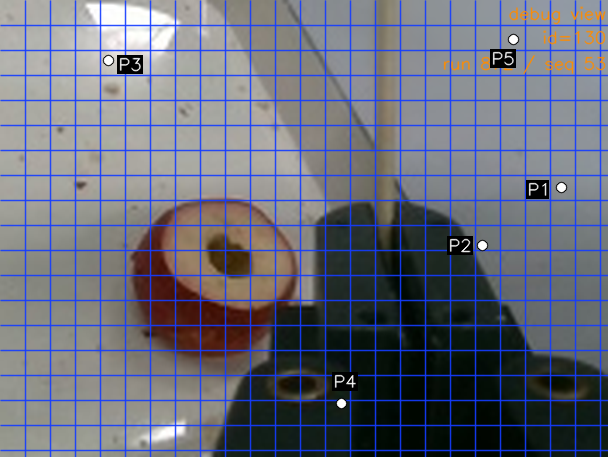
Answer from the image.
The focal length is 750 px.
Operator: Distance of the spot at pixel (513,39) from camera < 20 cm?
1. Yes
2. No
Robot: 2
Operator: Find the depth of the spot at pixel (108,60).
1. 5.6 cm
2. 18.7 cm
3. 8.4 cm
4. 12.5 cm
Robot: 2
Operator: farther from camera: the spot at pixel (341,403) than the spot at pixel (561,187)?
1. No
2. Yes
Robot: 1
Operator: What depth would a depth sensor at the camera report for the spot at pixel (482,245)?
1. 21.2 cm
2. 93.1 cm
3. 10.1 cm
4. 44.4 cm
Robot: 1
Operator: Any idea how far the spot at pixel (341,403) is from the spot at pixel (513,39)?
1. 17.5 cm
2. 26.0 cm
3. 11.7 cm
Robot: 2
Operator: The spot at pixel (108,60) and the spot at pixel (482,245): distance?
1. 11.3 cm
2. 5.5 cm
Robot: 1
